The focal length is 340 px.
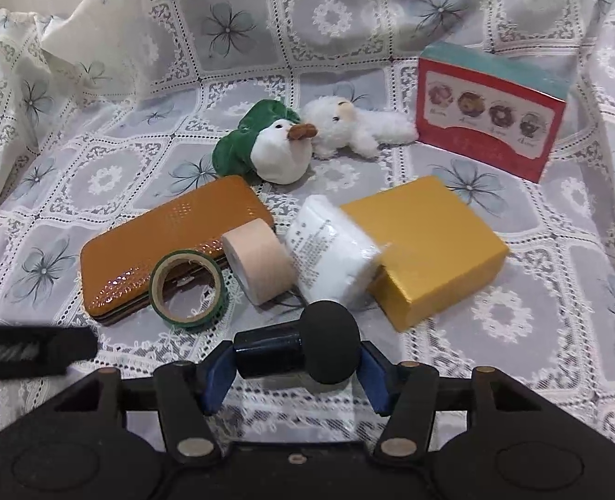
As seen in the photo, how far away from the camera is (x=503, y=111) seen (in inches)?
9.87

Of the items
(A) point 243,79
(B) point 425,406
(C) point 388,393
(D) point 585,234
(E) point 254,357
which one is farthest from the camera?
(A) point 243,79

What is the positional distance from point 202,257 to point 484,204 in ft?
0.740

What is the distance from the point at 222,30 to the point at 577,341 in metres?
0.456

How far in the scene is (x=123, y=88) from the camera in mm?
426

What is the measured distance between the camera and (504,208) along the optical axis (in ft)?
0.847

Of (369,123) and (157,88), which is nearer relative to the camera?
(369,123)

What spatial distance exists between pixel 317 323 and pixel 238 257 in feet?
0.240

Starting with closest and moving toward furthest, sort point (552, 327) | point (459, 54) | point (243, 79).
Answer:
point (552, 327) < point (459, 54) < point (243, 79)

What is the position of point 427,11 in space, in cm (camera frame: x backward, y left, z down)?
(-30.1, -13.4, -26.6)

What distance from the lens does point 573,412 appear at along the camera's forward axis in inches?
5.62

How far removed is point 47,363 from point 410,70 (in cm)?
41.7

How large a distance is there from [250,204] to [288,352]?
0.148 meters

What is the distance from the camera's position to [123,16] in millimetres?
320

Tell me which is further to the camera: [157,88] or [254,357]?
[157,88]

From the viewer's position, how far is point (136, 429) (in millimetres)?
150

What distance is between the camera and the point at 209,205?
0.840ft

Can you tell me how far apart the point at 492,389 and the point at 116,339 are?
0.717 feet

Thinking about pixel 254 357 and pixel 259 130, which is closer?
pixel 254 357

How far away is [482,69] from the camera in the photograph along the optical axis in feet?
0.792

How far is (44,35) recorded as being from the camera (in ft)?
1.046

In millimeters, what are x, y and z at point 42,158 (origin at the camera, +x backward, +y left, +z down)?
(-360, 361, -130)

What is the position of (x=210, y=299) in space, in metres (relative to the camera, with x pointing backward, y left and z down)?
(-0.221, 0.064, 0.032)
